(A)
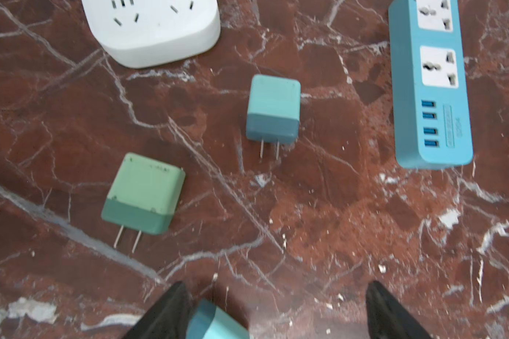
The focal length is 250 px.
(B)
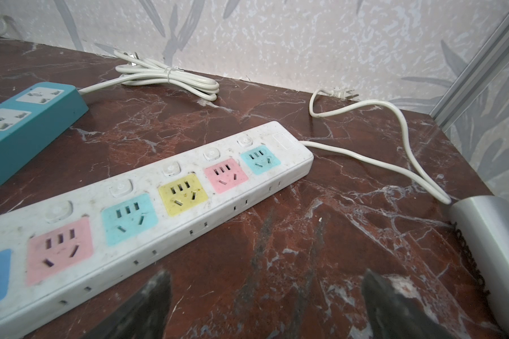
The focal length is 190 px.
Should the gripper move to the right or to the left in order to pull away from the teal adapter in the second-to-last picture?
Left.
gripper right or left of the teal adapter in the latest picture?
Right.
